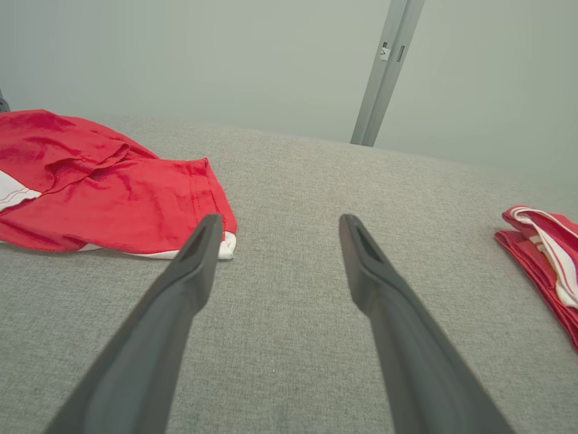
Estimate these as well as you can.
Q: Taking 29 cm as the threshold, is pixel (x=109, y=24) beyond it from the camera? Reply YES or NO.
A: YES
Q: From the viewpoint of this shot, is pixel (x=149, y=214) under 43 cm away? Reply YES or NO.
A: YES
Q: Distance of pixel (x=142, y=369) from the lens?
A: 5.9 cm
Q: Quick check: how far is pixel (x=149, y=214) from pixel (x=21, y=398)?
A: 14.2 cm
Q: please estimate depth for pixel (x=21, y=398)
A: 14.3 cm
